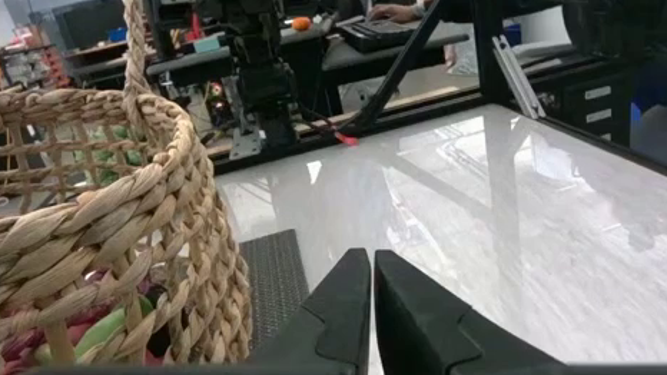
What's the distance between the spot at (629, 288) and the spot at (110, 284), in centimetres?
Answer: 28.5
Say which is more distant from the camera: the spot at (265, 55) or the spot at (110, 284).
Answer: spot at (265, 55)
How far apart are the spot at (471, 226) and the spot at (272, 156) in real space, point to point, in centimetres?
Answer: 27.2
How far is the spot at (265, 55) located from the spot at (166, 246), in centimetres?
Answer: 51.7
